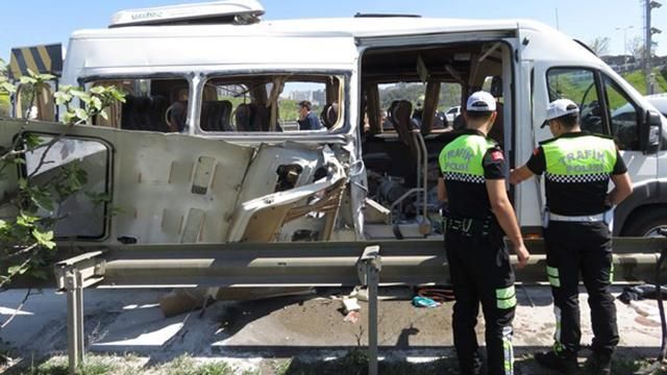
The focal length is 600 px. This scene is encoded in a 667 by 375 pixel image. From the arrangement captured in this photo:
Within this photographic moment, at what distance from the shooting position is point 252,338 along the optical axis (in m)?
4.54

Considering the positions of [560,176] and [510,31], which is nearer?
[560,176]

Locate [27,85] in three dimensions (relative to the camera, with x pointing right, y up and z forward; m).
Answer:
(-2.15, 0.72, 4.19)

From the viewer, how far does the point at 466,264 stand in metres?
3.61

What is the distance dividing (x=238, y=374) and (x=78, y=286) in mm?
1186

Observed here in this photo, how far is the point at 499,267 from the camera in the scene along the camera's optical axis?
11.5 ft

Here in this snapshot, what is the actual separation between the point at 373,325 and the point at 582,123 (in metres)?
3.05

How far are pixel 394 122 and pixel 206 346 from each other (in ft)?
13.6

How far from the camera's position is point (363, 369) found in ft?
13.0

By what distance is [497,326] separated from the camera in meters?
3.57

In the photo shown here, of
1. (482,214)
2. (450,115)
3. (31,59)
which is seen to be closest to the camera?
(482,214)

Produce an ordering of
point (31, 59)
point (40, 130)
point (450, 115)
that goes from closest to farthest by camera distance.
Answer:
1. point (40, 130)
2. point (31, 59)
3. point (450, 115)

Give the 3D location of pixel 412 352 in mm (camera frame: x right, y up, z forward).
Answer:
(562, -1179, 4250)

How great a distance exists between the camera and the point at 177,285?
414 centimetres

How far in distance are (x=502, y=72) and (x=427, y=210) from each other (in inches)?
64.5

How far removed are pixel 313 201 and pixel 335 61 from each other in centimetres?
134

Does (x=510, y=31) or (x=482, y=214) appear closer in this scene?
(x=482, y=214)

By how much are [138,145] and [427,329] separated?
105 inches

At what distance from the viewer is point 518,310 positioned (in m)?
5.02

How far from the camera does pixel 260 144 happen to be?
5.08 metres

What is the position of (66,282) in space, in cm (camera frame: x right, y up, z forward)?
(-171, -61, 381)

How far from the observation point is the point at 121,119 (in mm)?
5617

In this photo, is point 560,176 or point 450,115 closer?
point 560,176
